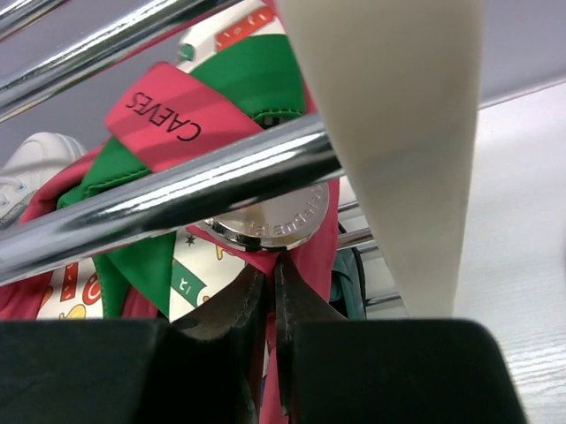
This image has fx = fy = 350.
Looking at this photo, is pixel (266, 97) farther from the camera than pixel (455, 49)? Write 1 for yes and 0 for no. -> 1
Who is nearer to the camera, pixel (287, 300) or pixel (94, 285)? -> Pixel (287, 300) is the nearer one.
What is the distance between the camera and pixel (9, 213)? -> It's 27.6 centimeters away.
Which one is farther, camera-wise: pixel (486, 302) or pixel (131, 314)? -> Pixel (486, 302) is farther.
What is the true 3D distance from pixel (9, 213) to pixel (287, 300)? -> Close to 28.9 centimeters.
